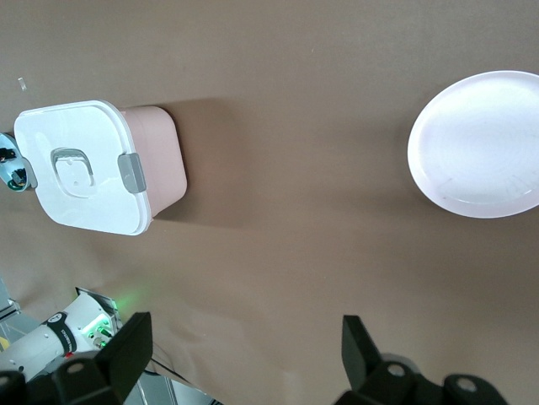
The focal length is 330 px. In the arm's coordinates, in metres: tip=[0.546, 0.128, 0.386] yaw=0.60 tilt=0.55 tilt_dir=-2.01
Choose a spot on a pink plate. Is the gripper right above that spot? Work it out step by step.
Pink plate: pixel (481, 143)
Spot straight below the gripper: (383, 156)
Offset right in the picture: about 0.119 m
Offset up in the picture: about 0.032 m
Picture right, in the arm's axes = (cos(yaw), sin(yaw)) = (cos(0.60), sin(0.60)) = (0.825, 0.565)
Picture up, in the arm's axes = (-sin(yaw), cos(yaw)) = (-0.565, 0.825)
Move = offset right * picture right + offset up * picture up = 0.119 * (0.825, 0.565) + 0.032 * (-0.565, 0.825) = (0.080, 0.094) m
Goal = tip + move = (0.546, 0.128) + (0.080, 0.094) = (0.626, 0.222) m
Length of the move = sqrt(0.080^2 + 0.094^2) = 0.123 m
Lined up (within 0.02 m)? 0.123 >= 0.02, so no
